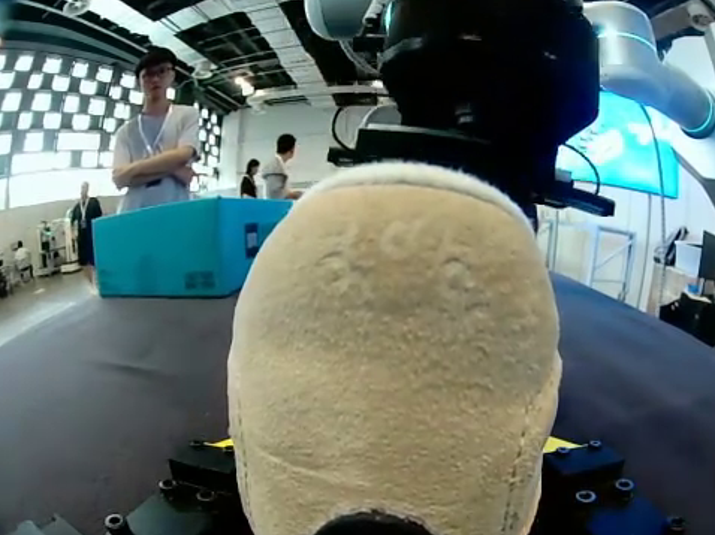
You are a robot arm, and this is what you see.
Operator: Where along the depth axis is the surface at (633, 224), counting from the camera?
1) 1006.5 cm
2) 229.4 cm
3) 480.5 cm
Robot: 2) 229.4 cm
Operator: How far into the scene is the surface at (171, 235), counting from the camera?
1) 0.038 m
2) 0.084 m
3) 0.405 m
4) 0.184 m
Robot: 3) 0.405 m
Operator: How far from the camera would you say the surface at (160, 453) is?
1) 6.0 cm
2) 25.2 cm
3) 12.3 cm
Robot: 3) 12.3 cm
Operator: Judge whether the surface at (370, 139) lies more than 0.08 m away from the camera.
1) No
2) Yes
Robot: 2) Yes
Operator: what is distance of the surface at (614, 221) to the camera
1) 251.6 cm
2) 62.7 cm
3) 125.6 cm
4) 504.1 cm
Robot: 1) 251.6 cm
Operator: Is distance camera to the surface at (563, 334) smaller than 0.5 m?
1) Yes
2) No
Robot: 1) Yes
